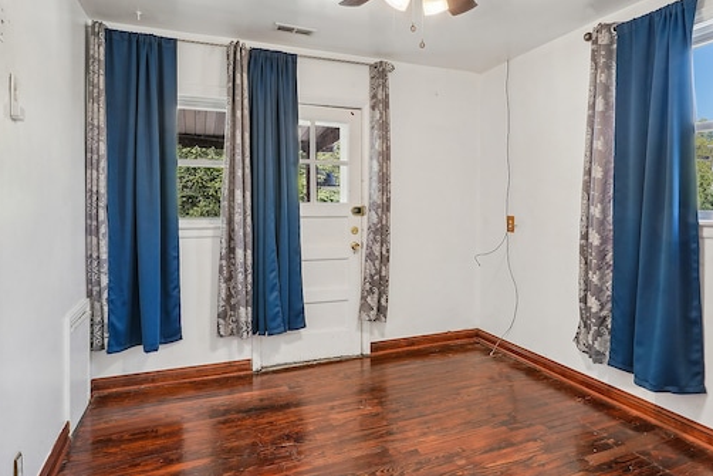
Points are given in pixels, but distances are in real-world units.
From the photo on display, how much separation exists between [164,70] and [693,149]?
3.36 meters

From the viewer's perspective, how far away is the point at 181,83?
131 inches

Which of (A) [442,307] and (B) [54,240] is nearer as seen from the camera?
(B) [54,240]

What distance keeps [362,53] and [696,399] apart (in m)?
3.33

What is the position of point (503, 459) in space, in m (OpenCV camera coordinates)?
(0.75, 1.13, 2.24)

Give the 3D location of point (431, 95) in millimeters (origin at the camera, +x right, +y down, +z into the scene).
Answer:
(689, -1301, 4025)

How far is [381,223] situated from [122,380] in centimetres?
220

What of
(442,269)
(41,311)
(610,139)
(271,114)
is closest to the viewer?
(41,311)

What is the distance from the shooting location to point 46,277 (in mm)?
2177

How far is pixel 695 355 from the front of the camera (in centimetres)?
232

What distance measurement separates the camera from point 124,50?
3123mm

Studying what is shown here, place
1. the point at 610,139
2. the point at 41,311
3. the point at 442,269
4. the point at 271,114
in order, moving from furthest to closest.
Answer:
the point at 442,269
the point at 271,114
the point at 610,139
the point at 41,311

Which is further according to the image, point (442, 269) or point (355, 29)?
point (442, 269)

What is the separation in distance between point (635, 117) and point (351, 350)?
2728mm

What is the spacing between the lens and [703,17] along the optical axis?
2.28m

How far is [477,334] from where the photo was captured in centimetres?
424

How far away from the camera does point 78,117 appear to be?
289 cm

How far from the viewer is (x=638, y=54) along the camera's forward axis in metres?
2.53

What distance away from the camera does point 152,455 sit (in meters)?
2.40

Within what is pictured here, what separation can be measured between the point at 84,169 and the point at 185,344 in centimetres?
138

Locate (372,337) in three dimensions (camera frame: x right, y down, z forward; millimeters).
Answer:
(152, 871, 3929)

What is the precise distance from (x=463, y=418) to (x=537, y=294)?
4.37 ft

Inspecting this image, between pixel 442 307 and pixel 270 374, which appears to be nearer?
pixel 270 374
